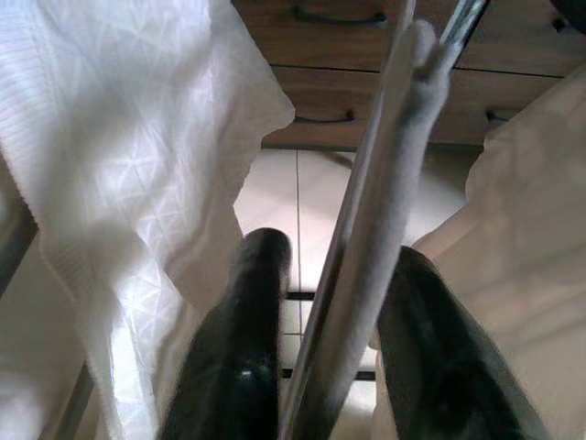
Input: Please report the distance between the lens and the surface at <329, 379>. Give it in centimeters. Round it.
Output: 7 centimeters
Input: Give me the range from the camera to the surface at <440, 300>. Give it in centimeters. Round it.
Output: 7 centimeters
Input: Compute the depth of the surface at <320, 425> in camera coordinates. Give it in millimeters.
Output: 69 millimeters
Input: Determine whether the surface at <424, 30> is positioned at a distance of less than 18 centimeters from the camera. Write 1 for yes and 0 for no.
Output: 1
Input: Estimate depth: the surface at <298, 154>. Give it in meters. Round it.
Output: 0.98 meters
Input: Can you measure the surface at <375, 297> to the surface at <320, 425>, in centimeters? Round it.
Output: 3 centimeters
